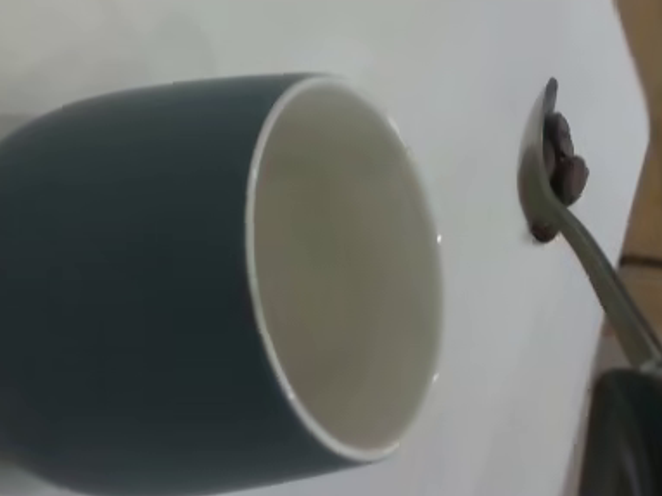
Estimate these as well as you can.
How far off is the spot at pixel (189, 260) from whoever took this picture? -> 19.3 cm
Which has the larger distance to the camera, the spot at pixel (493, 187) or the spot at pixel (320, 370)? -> the spot at pixel (493, 187)
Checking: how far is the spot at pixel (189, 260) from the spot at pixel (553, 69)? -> 48.7 cm
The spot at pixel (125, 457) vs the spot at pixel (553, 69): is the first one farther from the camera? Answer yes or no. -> no
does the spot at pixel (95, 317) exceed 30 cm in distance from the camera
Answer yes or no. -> no
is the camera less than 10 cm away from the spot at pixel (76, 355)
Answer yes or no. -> no
